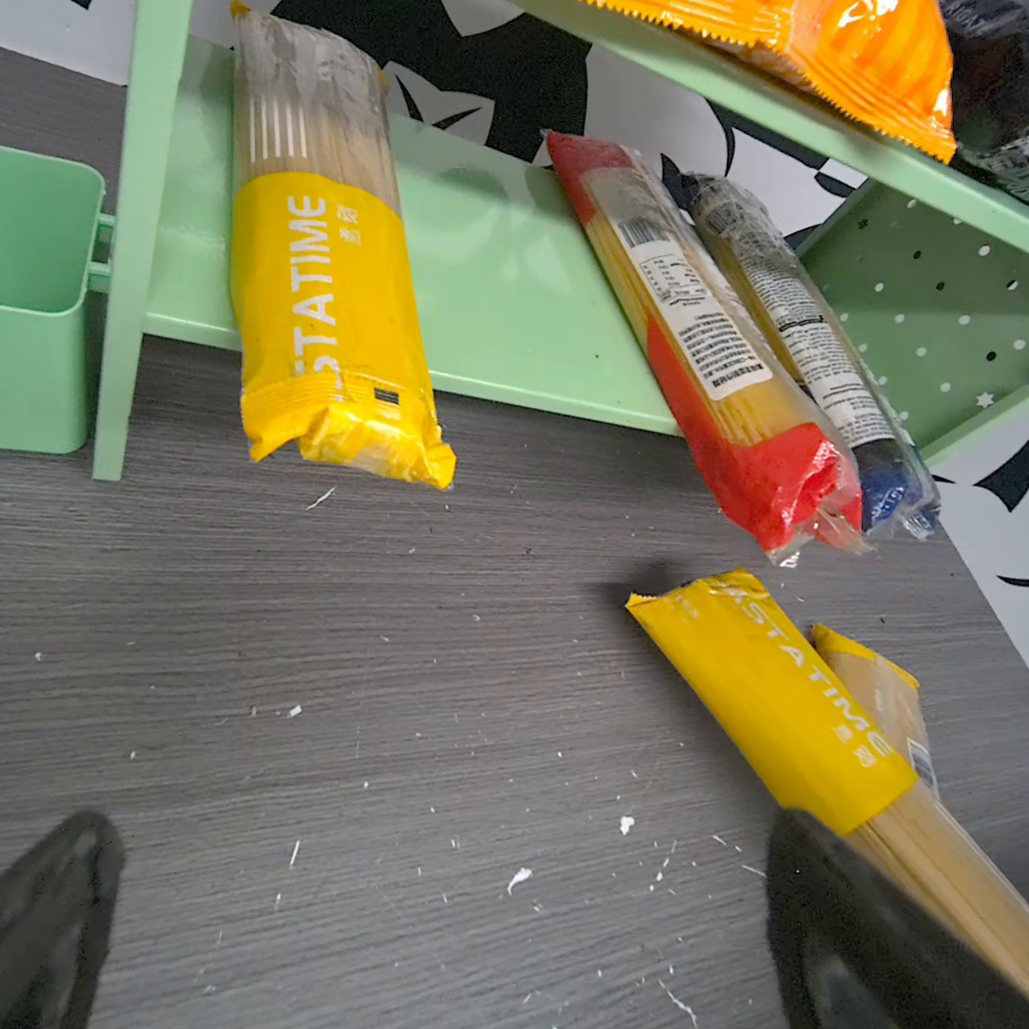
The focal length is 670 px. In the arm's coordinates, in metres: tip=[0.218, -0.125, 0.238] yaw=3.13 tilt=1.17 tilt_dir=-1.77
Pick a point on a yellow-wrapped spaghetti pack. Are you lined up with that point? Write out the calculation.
Yellow-wrapped spaghetti pack: at (338, 393)
Going straight down, the gripper lands at: (185, 976)
Offset right in the picture ≈ -0.004 m
Offset up in the picture ≈ 0.144 m
Picture right, in the arm's axes = (cos(yaw), sin(yaw)) = (cos(3.13), sin(3.13)) = (-1.000, 0.012)
Picture up, in the arm's axes = (-sin(yaw), cos(yaw)) = (-0.012, -1.000)
Move = offset right × picture right + offset up × picture up = -0.004 × (-1.000, 0.012) + 0.144 × (-0.012, -1.000) = (0.002, -0.144) m
Goal = tip + move = (0.218, -0.125) + (0.002, -0.144) = (0.220, -0.269) m
Length of the move = √(0.002² + (-0.144)²) = 0.144 m
Lined up (within 0.02 m)? 0.144 ≥ 0.02, so no
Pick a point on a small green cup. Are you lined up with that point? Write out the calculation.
Small green cup: at (4, 260)
Going straight down, the gripper lands at: (185, 976)
Offset right in the picture ≈ -0.152 m
Offset up in the picture ≈ 0.265 m
Picture right, in the arm's axes = (cos(yaw), sin(yaw)) = (cos(3.13), sin(3.13)) = (-1.000, 0.012)
Picture up, in the arm's axes = (-sin(yaw), cos(yaw)) = (-0.012, -1.000)
Move = offset right × picture right + offset up × picture up = -0.152 × (-1.000, 0.012) + 0.265 × (-0.012, -1.000) = (0.149, -0.267) m
Goal = tip + move = (0.218, -0.125) + (0.149, -0.267) = (0.367, -0.392) m
Length of the move = √(0.149² + (-0.267)²) = 0.306 m
Lined up (within 0.02 m)? 0.306 ≥ 0.02, so no
